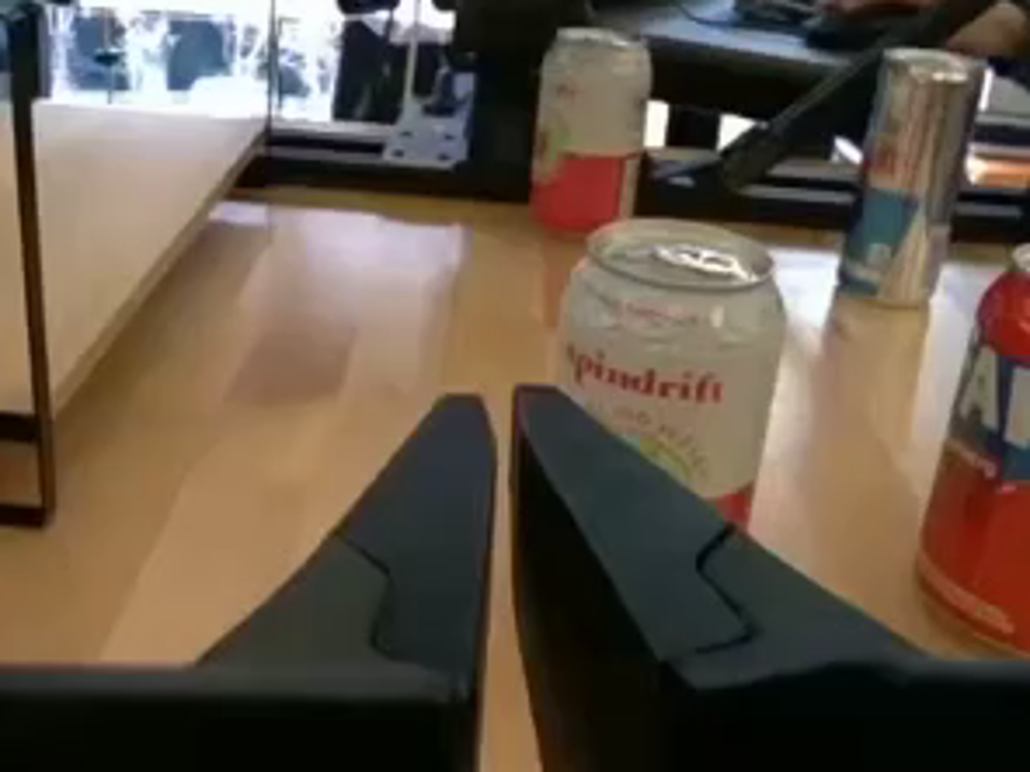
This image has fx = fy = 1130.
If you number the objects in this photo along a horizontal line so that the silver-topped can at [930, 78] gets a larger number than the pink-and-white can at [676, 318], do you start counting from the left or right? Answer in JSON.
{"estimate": "left"}
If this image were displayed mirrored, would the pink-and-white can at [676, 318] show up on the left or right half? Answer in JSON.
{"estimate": "left"}
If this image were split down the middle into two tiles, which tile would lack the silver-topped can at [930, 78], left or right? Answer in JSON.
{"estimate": "left"}
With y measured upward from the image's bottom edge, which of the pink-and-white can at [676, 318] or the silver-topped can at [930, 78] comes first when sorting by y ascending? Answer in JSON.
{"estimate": "the pink-and-white can"}
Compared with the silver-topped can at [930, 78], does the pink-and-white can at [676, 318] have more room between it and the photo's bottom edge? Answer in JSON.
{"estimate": "no"}
